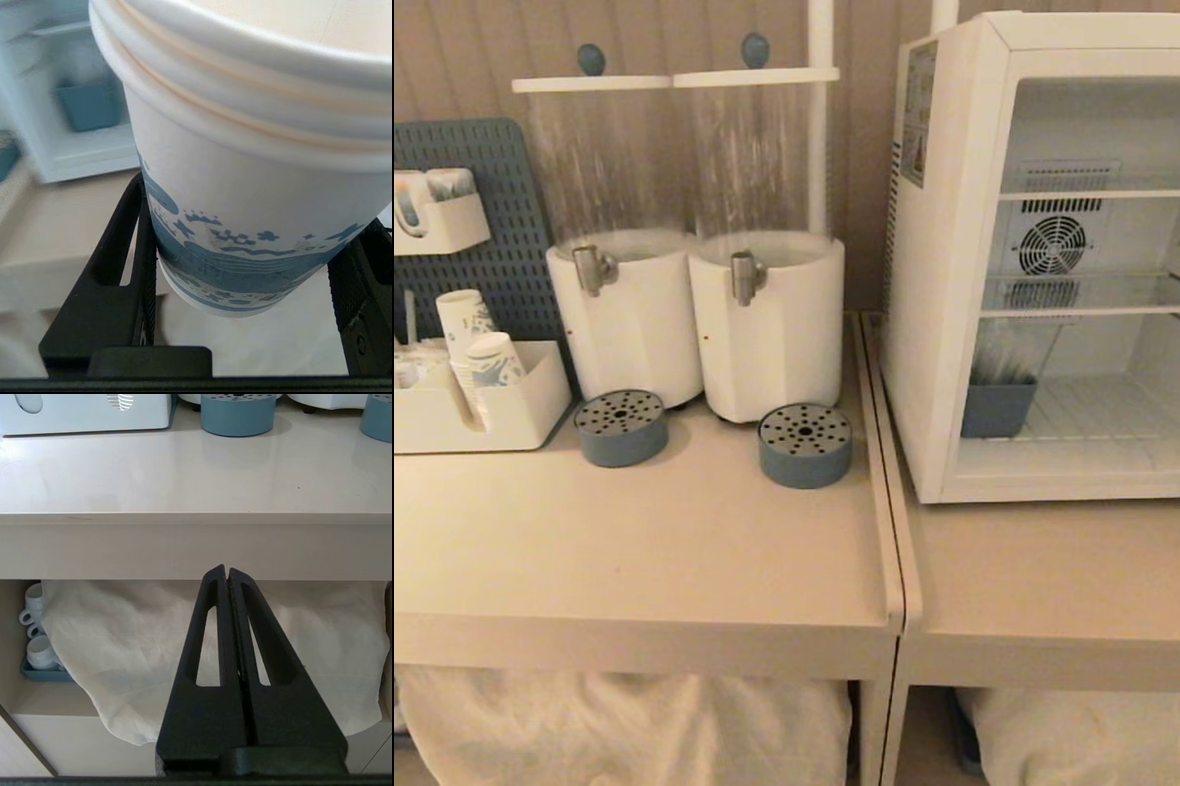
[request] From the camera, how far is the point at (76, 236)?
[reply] ~0.458 metres
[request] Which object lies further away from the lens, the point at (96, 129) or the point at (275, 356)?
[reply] The point at (275, 356)
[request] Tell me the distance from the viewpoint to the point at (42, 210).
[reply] ~0.514 metres
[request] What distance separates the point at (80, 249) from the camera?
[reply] ~0.438 metres
